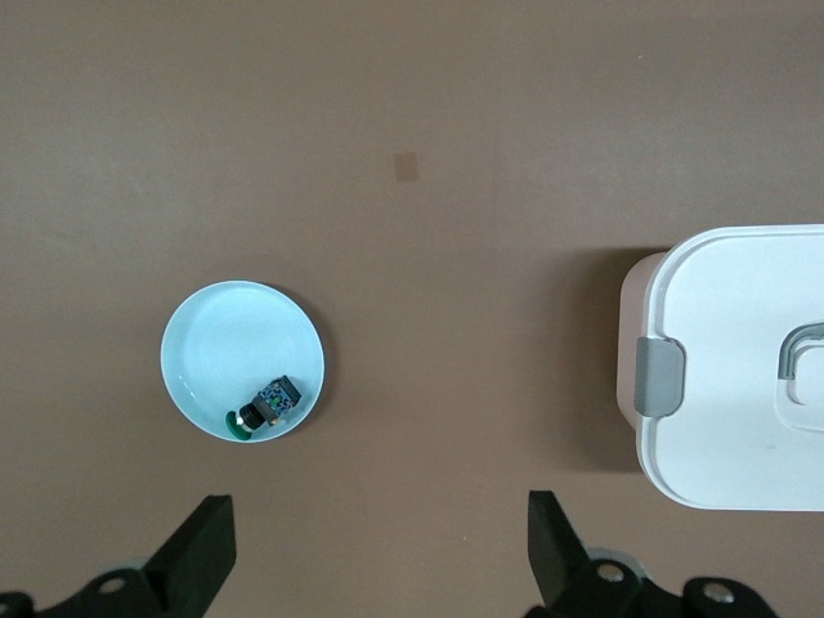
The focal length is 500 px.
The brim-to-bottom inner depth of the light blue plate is 1.5 cm.
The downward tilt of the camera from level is 82°.
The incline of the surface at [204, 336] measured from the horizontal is 1°.
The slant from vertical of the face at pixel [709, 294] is 89°.
